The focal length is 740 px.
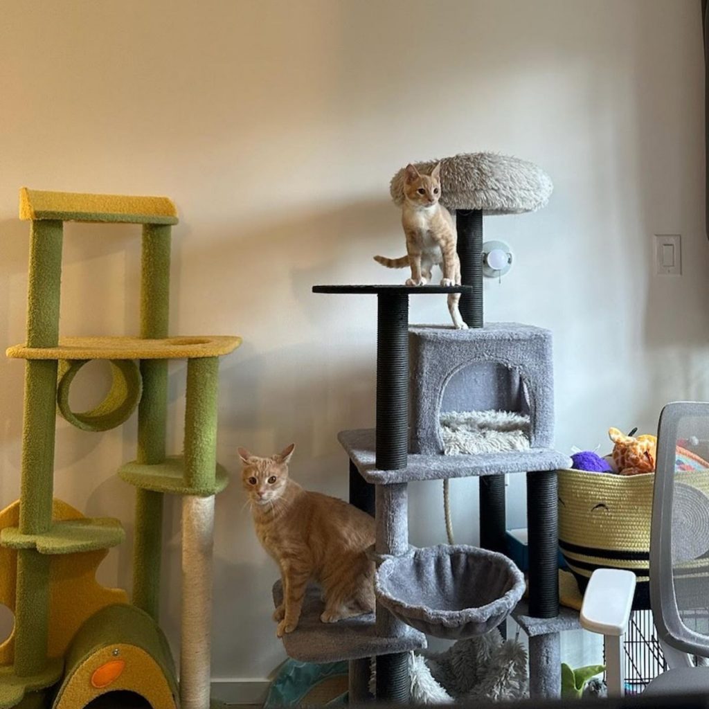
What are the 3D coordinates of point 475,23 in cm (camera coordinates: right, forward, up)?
(30, 184, 83)

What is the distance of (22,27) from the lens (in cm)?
174

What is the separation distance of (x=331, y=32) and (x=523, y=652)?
151 cm

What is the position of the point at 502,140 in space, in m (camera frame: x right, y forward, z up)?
(0.37, 1.85, 0.54)

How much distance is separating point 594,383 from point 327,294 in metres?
0.73

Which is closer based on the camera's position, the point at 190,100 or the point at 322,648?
the point at 322,648

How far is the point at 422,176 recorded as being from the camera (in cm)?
144

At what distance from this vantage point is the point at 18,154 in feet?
5.73

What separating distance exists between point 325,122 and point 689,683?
4.58ft

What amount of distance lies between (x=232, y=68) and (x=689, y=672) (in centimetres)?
157

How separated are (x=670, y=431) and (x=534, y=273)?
712 millimetres

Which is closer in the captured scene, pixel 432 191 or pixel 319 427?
pixel 432 191

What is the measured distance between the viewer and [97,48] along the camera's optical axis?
1753 millimetres

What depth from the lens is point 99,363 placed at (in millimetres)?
1778

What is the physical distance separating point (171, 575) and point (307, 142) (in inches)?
43.9

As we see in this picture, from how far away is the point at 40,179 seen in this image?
175cm

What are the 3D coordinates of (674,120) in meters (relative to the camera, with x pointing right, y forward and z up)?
(0.82, 1.89, 0.60)

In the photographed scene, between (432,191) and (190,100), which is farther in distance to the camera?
(190,100)

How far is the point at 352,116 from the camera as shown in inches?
71.4

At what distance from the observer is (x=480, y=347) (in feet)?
4.98

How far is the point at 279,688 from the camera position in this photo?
180 cm
